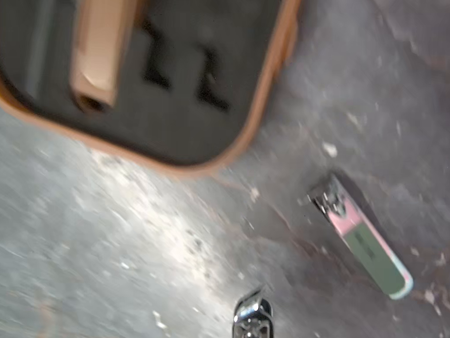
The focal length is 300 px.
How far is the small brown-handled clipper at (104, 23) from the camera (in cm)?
11.1
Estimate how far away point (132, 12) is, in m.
0.104
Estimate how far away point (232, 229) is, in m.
0.128
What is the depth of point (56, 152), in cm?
12.8
